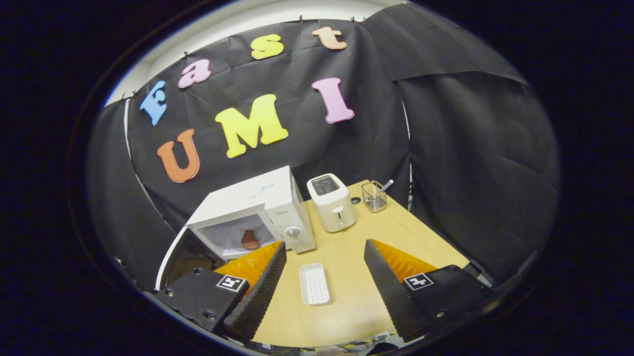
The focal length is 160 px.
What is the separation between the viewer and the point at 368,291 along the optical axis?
11.91 inches

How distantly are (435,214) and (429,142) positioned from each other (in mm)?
602

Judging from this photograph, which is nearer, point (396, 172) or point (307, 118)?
point (307, 118)

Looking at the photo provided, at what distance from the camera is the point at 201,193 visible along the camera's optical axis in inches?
30.17

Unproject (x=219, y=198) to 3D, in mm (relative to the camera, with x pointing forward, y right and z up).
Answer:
(533, -389, -72)

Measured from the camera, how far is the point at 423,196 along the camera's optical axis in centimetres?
100.4

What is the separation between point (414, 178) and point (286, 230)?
1.02m

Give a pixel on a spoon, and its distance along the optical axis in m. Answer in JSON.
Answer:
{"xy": [388, 185], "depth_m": 0.527}

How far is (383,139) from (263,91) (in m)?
0.78

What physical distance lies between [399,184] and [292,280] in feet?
3.31

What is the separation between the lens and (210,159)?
2.442 ft

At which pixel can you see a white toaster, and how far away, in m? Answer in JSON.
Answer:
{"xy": [330, 201], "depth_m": 0.502}

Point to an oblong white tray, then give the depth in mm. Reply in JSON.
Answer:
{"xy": [315, 283], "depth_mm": 360}

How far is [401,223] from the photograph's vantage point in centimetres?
49.8

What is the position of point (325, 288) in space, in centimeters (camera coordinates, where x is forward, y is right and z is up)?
(33.6, 1.8, -32.7)

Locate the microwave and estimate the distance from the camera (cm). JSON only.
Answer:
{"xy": [262, 198], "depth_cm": 43.6}

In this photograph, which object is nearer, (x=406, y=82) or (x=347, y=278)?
(x=347, y=278)

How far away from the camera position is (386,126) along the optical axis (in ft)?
2.84

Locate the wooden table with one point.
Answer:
[346, 301]

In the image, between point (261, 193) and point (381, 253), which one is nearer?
point (381, 253)

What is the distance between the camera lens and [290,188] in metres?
0.46

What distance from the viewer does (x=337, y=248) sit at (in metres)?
0.48

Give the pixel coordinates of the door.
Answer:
[181,257]
